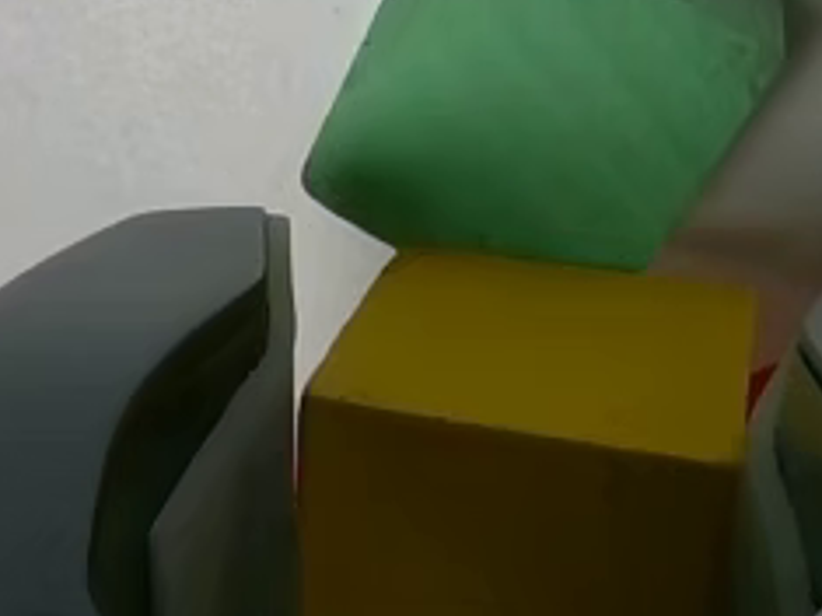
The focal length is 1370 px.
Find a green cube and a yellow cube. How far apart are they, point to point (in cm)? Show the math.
Green cube: at (571, 54), depth: about 14.3 cm
Yellow cube: at (522, 428), depth: about 11.5 cm
Gap across the image: about 4.0 cm
Depth gap = 14.3 - 11.5 = 2.8 cm
Straight-line distance = sqrt(gap across the image^2 + depth gap^2) = sqrt(4.0^2 + 2.8^2) = 4.9 cm
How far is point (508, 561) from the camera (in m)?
0.118
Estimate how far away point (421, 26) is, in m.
0.146
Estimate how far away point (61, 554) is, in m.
0.081
